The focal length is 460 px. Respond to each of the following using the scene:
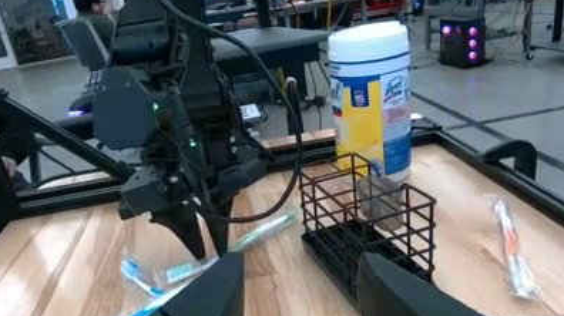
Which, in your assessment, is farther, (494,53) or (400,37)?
(494,53)

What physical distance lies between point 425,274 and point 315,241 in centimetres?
13.1

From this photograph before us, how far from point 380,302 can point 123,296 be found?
466mm

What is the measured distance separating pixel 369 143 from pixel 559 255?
0.266 metres

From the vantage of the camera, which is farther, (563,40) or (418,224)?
(563,40)

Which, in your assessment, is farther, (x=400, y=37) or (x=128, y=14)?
(x=400, y=37)

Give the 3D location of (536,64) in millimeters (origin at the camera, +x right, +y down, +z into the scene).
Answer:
(2464, -897, 4664)

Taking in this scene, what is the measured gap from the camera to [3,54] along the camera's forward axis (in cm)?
455.0

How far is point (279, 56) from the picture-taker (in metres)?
1.242

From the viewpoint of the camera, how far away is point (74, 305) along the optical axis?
485 mm

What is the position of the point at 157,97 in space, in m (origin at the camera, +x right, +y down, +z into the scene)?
(-0.119, -0.057, 0.438)

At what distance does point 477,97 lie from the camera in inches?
155.51

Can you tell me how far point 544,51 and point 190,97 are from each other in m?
5.327

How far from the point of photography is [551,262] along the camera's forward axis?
1.496ft

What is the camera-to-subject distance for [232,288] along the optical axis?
84 mm

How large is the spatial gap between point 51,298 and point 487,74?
4744 mm

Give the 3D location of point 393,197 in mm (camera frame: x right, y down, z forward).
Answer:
(109, 39, 455)

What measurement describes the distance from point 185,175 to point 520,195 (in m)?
0.412

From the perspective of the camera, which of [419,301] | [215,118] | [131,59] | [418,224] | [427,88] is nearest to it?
[419,301]

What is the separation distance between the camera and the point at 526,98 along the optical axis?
3735 mm

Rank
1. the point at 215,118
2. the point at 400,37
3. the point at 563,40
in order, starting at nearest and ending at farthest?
the point at 400,37 → the point at 215,118 → the point at 563,40

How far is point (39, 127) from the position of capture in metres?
0.698

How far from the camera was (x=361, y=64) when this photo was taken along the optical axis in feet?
2.000
